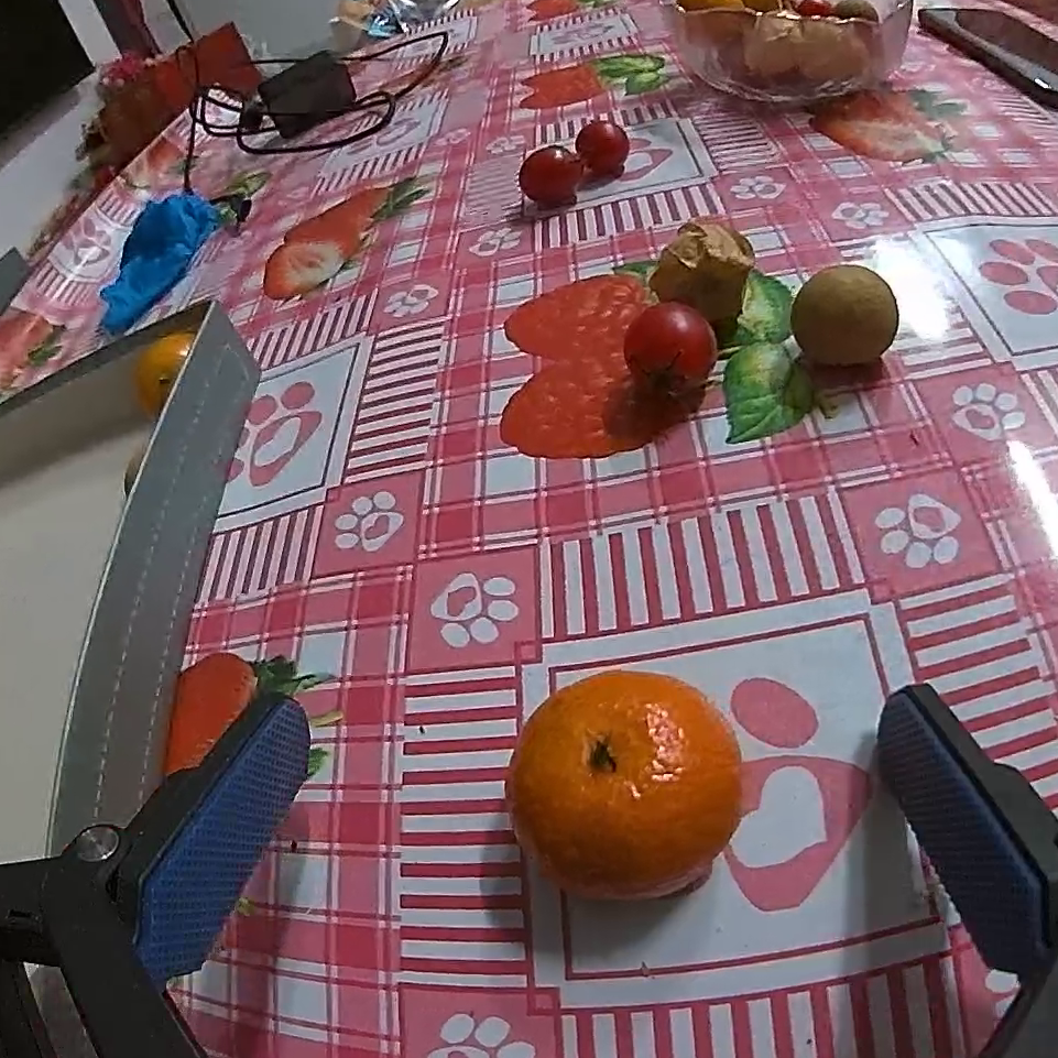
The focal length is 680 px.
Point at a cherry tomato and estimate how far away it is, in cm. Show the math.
Location: (668, 344)
Opposite edges: (627, 332), (711, 370)
Apparent size = √((711 − 627)² + (370 − 332)²) = 92 px
Actual size ≈ 2.2 cm
Distance = focal length × actual size / apparent size = 680 × 2.2 / 92 = 16.3 cm
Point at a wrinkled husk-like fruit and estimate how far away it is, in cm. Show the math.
Location: (705, 266)
Opposite edges: (668, 245), (745, 300)
Apparent size = √((745 − 668)² + (300 − 245)²) = 95 px
Actual size ≈ 2.4 cm
Distance = focal length × actual size / apparent size = 680 × 2.4 / 95 = 17.2 cm
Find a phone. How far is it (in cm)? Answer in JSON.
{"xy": [1029, 57], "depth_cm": 25.2}
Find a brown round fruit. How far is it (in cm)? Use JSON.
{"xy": [844, 314], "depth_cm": 14.7}
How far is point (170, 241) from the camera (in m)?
0.306
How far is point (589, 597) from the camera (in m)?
0.139
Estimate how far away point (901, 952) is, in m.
0.085
